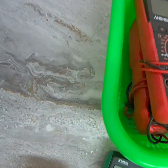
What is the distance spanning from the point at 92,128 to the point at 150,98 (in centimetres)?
11.7

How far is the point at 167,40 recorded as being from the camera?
0.669 ft

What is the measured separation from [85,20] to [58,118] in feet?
0.553

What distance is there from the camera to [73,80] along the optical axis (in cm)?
29.4

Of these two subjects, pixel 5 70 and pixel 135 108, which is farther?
pixel 5 70

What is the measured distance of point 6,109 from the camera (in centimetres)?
28.1

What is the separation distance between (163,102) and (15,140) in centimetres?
20.8

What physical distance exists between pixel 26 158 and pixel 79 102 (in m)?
0.101

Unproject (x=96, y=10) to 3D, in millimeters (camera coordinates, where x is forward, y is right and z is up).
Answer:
(337, 27, 124)

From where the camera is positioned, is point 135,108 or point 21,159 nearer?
point 135,108

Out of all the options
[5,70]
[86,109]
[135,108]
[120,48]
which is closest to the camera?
[120,48]

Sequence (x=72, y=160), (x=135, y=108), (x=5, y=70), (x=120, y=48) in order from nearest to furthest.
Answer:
(x=120, y=48) → (x=135, y=108) → (x=72, y=160) → (x=5, y=70)

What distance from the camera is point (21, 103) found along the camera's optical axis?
283 millimetres

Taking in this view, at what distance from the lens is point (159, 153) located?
0.168 meters

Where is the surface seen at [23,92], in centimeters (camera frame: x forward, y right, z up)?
(28.9, -8.5, -1.4)

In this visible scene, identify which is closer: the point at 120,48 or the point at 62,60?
the point at 120,48

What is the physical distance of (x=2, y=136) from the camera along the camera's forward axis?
26.9cm

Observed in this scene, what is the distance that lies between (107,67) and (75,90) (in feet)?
0.347

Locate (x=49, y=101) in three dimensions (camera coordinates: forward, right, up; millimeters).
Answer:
(284, -49, -27)

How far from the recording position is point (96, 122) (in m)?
0.272

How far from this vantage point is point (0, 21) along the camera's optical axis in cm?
32.7

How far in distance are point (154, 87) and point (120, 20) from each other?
88 mm

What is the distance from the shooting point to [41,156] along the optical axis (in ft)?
0.849
